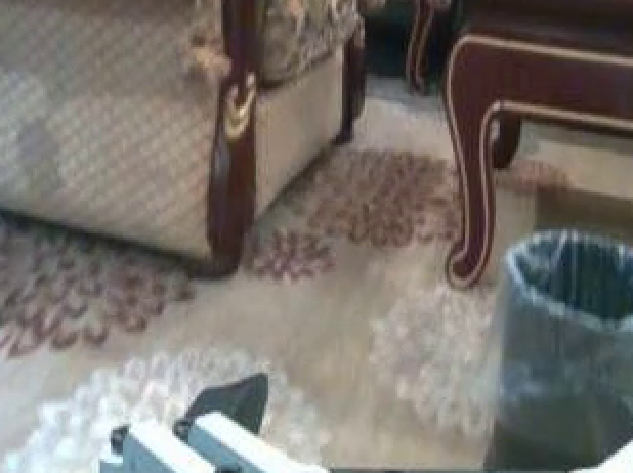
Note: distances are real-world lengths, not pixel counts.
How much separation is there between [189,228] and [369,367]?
0.426m

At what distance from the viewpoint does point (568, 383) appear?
793mm

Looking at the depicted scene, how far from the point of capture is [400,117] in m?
2.390

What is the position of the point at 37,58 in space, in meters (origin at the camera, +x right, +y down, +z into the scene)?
(-0.567, -0.279, 1.422)

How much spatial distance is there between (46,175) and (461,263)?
0.885 meters

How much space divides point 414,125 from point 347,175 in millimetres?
483

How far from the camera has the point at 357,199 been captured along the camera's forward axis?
1.792 metres

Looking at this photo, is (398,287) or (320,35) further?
(320,35)

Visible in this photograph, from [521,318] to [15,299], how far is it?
0.990 metres

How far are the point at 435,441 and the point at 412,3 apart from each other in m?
1.735

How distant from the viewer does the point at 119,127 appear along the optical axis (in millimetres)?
1378

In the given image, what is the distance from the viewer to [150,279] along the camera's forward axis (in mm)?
1430

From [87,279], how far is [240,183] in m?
0.342

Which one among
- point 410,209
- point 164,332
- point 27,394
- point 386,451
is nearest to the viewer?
point 386,451

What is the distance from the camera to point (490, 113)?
4.236ft

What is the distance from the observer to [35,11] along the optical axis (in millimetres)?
1397

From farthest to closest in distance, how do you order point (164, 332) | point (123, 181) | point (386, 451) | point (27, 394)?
1. point (123, 181)
2. point (164, 332)
3. point (27, 394)
4. point (386, 451)

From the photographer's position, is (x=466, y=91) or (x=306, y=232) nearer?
(x=466, y=91)

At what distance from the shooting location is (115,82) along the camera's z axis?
1.370 metres

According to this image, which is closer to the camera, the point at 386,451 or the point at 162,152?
the point at 386,451

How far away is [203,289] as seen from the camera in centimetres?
140.5

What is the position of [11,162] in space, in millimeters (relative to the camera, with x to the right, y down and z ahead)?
(-640, -122, 1483)

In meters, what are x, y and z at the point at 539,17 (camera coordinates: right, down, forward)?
(0.432, -0.318, 1.224)
